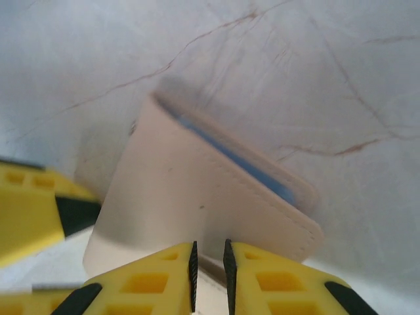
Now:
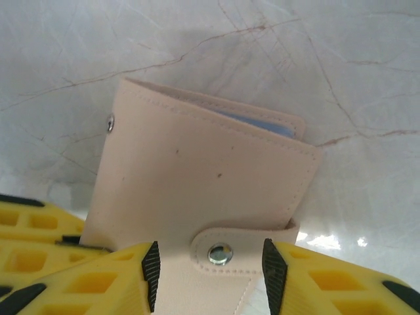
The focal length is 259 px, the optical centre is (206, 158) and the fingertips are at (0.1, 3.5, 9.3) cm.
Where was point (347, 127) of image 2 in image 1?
[374, 128]
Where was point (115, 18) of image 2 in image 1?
[103, 33]
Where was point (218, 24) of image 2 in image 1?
[204, 21]
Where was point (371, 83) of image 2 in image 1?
[405, 65]
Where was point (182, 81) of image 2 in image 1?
[173, 91]
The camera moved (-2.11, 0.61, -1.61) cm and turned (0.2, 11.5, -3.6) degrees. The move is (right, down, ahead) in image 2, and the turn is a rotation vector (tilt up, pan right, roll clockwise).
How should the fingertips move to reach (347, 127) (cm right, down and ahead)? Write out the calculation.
Same point in image 1: (374, 128)
Lens distortion: small
Corrected for the turn = (374, 128) rotated by (-0.2, -11.5, 3.6) degrees = (309, 140)
Parallax in x = 309 - 347 = -38 px
Pixels from centre = 309 - 206 = 103 px
Depth = (focal length * move right - pixels from centre * move ahead) / parallax = (259 * (-2.11) - 103 * (-1.61)) / (-38) = (-546.49 - (-165.83)) / (-38) = -380.66 / (-38) = 10.0 cm
Right of the camera = (x - centre x) * depth / focal length = (347 - 206) * 10.0 / 259 = 5.4 cm
Down from the camera = (y - centre y) * depth / focal length = (127 - 158) * 10.0 / 259 = -1.2 cm
Offset = (right, down, depth) - fingertips = (5.4, -1.2, 10.0) - (0.1, 3.5, 9.3) = (5.3, -4.7, 0.7) cm
Would the fingertips close on that exact spot? no
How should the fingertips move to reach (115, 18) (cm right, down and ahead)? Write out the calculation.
Same point in image 1: (103, 33)
Lens distortion: small
Corrected for the turn = (103, 33) rotated by (-0.2, -11.5, 3.6) degrees = (46, 12)
Parallax in x = 46 - 115 = -69 px
Pixels from centre = 46 - 206 = -160 px
Depth = (focal length * move right - pixels from centre * move ahead) / parallax = (259 * (-2.11) - (-160) * (-1.61)) / (-69) = (-546.49 - 257.6) / (-69) = -804.09 / (-69) = 11.7 cm
Right of the camera = (x - centre x) * depth / focal length = (115 - 206) * 11.7 / 259 = -4.1 cm
Down from the camera = (y - centre y) * depth / focal length = (18 - 158) * 11.7 / 259 = -6.3 cm
Offset = (right, down, depth) - fingertips = (-4.1, -6.3, 11.7) - (0.1, 3.5, 9.3) = (-4.2, -9.8, 2.4) cm
Would the fingertips close on that exact spot? no
